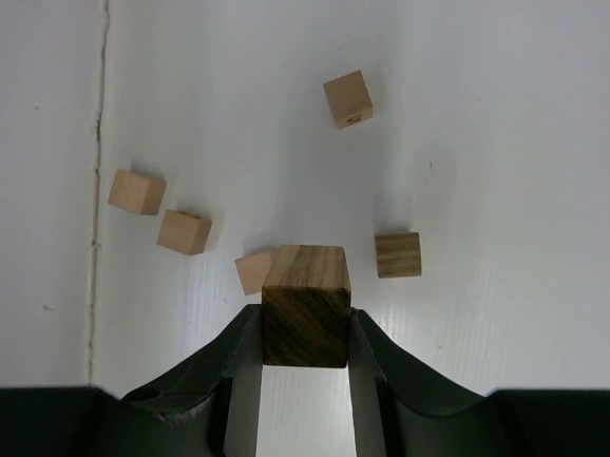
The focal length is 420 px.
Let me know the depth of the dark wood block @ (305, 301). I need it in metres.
roughly 0.136 metres

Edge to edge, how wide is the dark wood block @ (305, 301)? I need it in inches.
roughly 1.1 inches

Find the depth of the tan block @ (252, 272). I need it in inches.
roughly 12.8 inches

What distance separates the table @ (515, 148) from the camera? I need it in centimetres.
roughly 32.3 centimetres

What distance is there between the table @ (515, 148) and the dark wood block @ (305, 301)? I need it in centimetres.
roughly 26.6 centimetres

